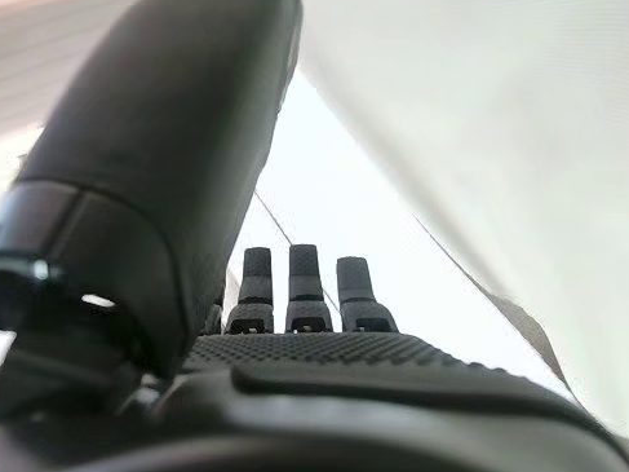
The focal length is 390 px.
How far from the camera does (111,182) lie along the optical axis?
0.157ft

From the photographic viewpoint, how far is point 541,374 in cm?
44.0

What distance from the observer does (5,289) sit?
41 mm

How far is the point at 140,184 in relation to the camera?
0.050 m

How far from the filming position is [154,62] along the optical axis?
5.9 centimetres

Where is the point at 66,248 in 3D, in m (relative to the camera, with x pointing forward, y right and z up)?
(0.042, -0.029, -0.002)

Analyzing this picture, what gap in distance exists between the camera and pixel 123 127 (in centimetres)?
5.2

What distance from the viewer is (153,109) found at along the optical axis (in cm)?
5.5

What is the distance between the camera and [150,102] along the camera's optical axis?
0.182 ft

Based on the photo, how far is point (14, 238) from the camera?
41 mm
